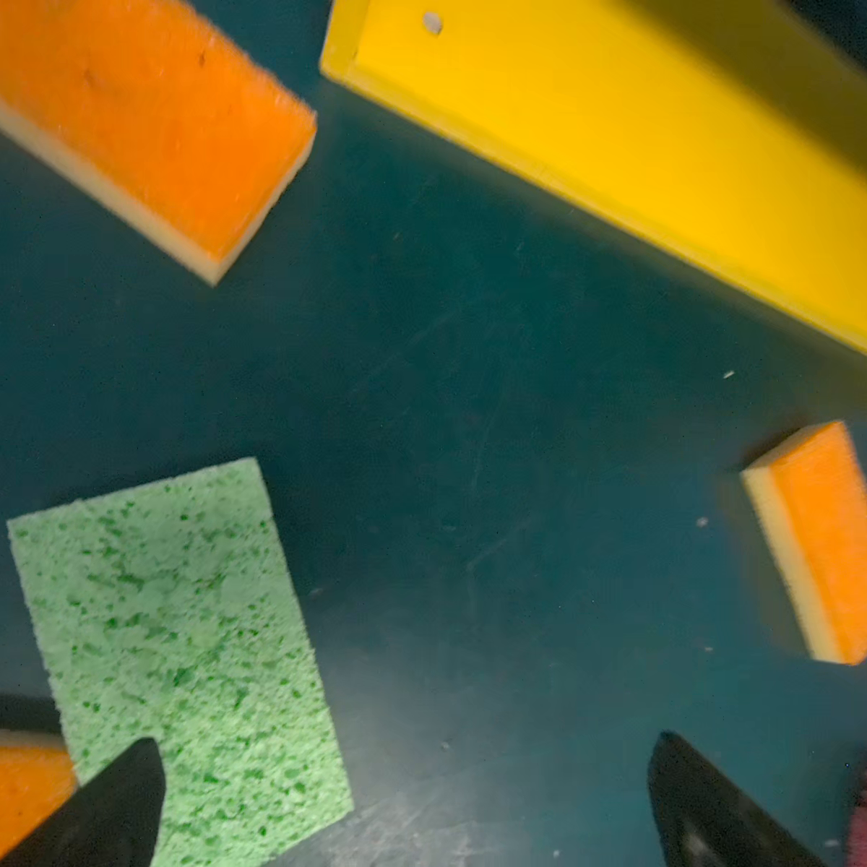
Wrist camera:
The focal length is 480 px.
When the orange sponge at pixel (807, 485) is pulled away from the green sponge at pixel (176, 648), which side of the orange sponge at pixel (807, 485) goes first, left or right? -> Right
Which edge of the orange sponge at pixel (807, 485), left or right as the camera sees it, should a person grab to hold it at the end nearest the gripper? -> Left
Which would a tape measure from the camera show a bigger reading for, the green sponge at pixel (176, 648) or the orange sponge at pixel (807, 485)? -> The orange sponge
